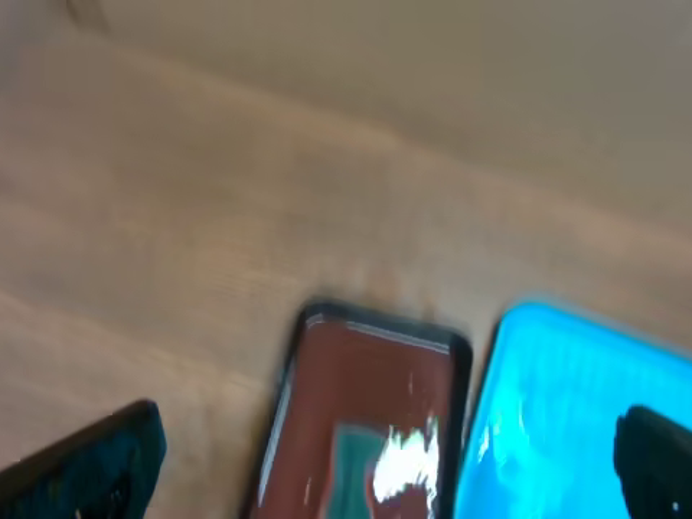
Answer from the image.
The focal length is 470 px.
- point (163, 42) distance from lens: 63.6 centimeters
- point (402, 228) camera distance: 56.7 centimeters
- distance point (402, 228) to point (163, 42): 40.0 centimeters
